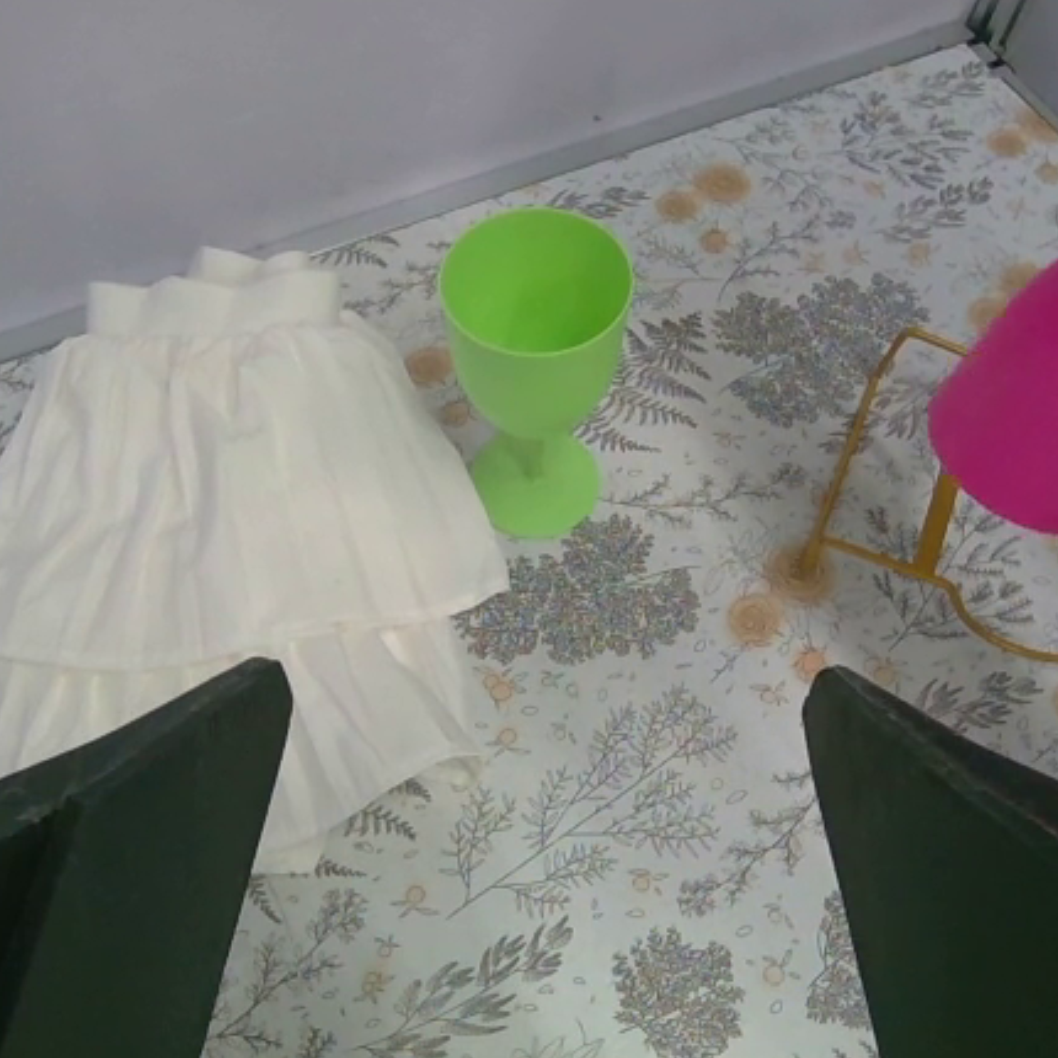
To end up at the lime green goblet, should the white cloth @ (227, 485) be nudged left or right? Right.
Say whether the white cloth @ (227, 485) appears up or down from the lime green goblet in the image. Down.
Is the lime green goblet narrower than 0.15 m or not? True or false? True.
